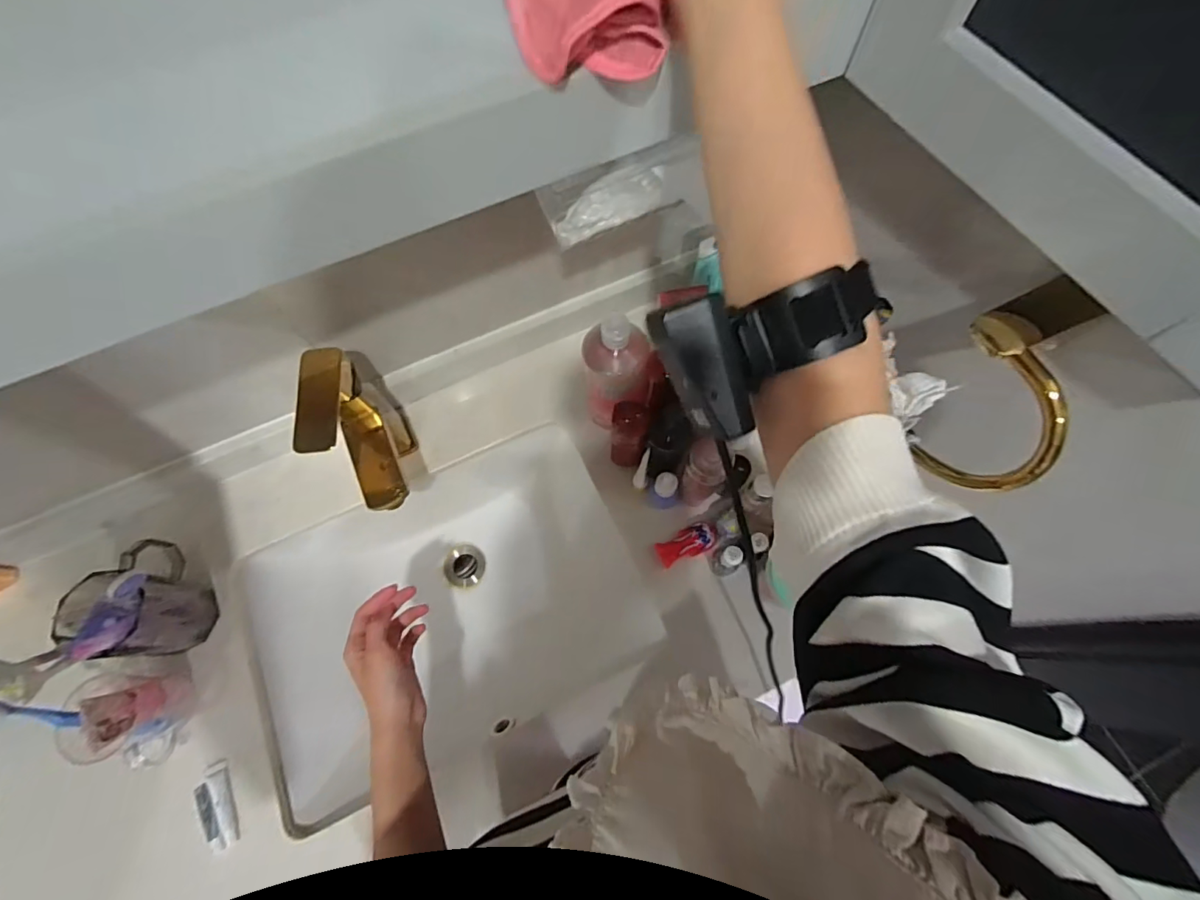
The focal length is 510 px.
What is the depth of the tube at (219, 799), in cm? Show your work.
Edge pixels: (209, 765), (226, 849)
Actual size: about 8.4 cm
Size in the image = sqrt((226 - 209)^2 + (849 - 765)^2) = 86 px
Distance = focal length * actual size / size in the image = 510 * 8.4 / 86 = 49.8 cm
